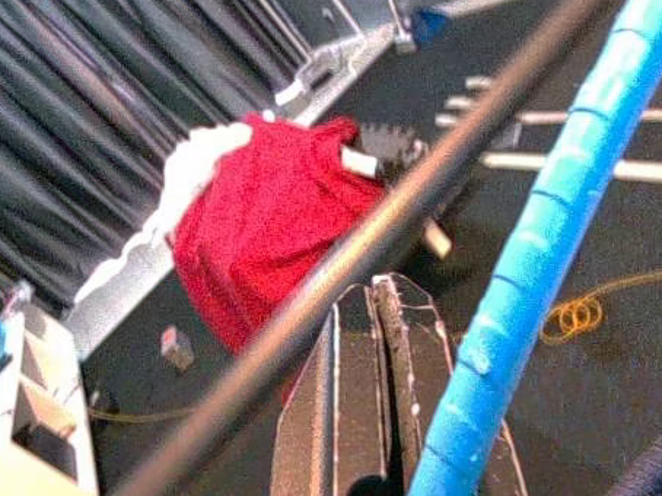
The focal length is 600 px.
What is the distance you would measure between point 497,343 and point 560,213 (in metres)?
0.01

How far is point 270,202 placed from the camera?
134.4cm

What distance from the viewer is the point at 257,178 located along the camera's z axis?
1.45 m

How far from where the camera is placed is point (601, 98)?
0.199 ft

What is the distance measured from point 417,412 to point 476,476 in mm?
11

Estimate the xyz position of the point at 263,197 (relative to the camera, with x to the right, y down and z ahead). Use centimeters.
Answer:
(-15.8, -11.8, 137.7)

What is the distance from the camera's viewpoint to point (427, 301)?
8.7cm

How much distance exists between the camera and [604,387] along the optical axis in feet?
3.44

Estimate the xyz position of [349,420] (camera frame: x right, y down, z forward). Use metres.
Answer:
(0.002, 0.020, 0.070)

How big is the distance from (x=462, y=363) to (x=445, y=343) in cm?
1.9

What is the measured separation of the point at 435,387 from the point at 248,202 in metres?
1.35

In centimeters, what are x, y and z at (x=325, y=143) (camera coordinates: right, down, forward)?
(-1.2, -23.9, 134.7)

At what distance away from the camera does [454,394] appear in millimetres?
60

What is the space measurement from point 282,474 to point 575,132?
0.05 meters

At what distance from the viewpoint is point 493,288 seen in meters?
0.06

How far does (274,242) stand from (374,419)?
46.93 inches

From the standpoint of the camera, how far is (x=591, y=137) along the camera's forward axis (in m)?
0.06

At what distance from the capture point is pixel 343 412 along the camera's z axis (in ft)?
0.23
